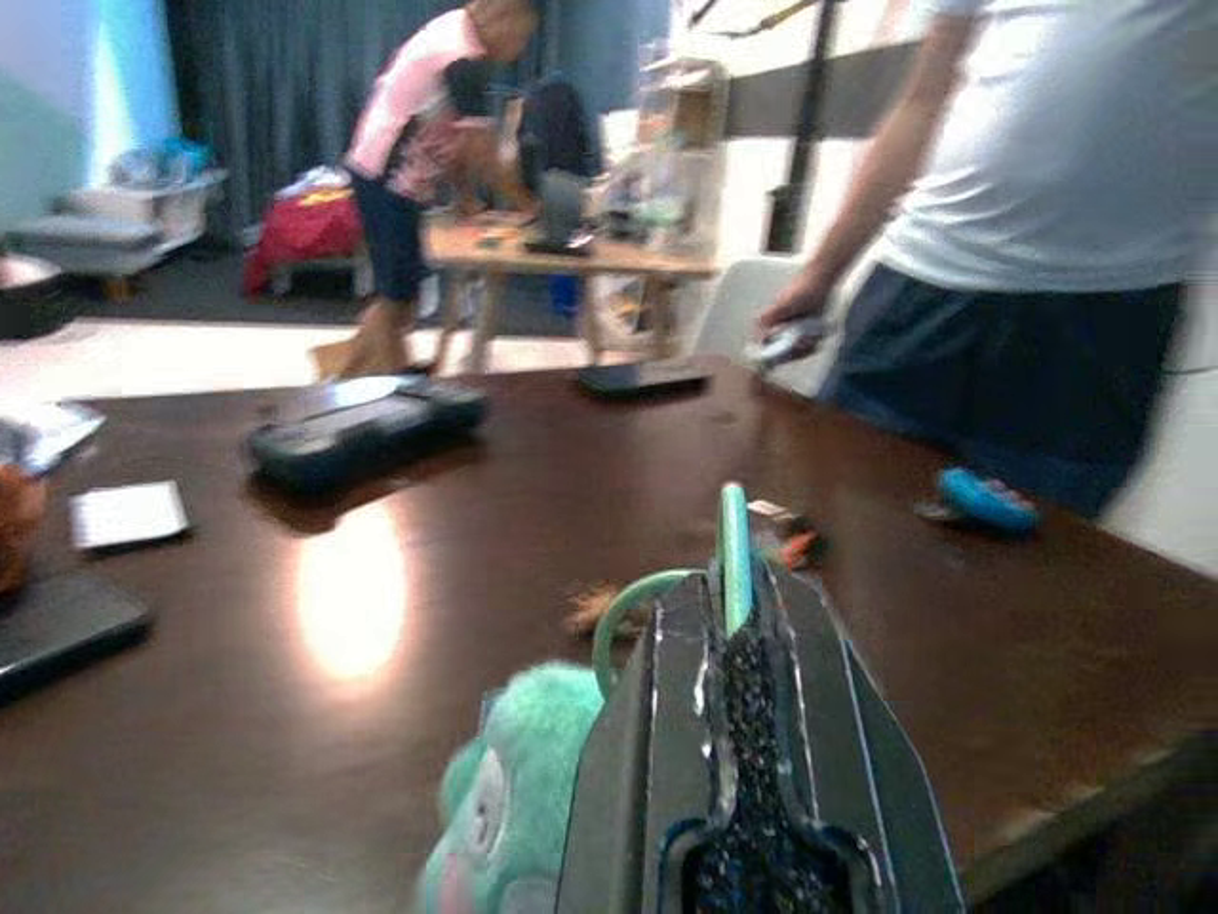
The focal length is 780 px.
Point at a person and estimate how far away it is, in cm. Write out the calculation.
Location: (1028, 229)
Edges: (881, 125), (1183, 291)
Size in the image = sqrt((1183 - 881)^2 + (291 - 125)^2) = 345 px
Real size ≈ 38.3 cm
Distance = focal length * real size / size in the image = 780 * 38.3 / 345 = 86.6 cm
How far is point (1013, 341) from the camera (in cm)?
86.0
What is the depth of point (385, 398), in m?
0.707
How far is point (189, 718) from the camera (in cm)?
36.7
